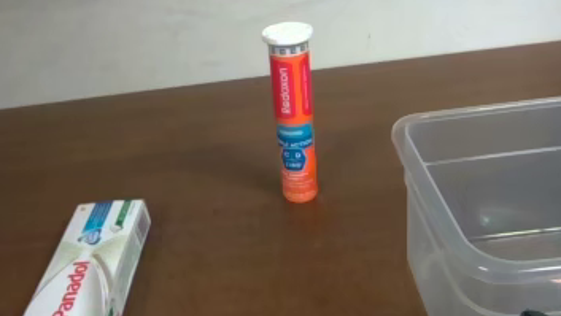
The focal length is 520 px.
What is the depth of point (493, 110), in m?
0.302
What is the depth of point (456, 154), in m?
0.314
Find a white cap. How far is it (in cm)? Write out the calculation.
Position in the image: (290, 32)
Endpoints: (263, 34), (310, 34)
Apparent size = 310 − 263 = 47 px
Real size ≈ 3.1 cm
Depth = focal length × real size ÷ apparent size = 520 × 3.1 ÷ 47 = 34.3 cm
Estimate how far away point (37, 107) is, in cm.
61.4
